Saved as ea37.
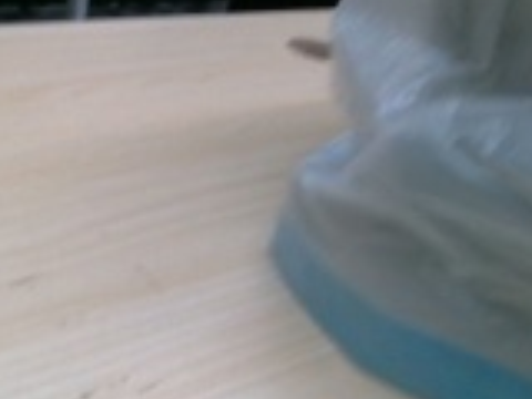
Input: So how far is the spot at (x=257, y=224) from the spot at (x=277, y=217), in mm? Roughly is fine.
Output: 15
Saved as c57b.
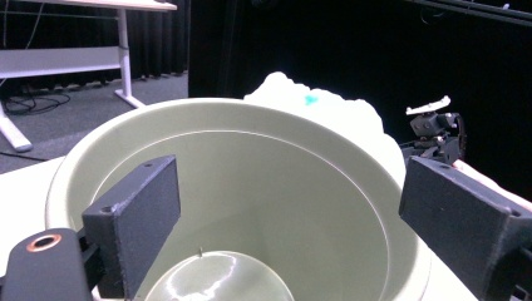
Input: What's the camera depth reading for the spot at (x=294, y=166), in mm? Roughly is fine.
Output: 261
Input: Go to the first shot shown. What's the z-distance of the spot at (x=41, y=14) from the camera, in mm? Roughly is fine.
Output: 2436
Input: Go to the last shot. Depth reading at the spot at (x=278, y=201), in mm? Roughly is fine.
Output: 275
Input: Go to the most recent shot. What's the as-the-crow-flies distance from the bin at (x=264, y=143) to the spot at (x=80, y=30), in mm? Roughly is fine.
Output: 2062
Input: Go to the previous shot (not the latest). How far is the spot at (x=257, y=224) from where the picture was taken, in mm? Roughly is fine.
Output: 330
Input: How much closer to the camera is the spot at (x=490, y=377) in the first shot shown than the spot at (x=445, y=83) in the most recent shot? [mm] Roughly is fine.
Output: 923
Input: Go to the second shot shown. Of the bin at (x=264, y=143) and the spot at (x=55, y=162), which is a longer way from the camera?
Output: spot at (x=55, y=162)
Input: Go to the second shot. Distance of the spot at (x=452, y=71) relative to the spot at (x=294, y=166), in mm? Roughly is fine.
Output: 1215
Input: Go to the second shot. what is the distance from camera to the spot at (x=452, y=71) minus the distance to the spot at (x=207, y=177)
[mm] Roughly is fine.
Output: 874
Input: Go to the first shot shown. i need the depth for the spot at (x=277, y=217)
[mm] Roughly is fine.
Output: 318
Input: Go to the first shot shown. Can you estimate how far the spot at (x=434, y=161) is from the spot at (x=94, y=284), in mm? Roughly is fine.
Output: 130
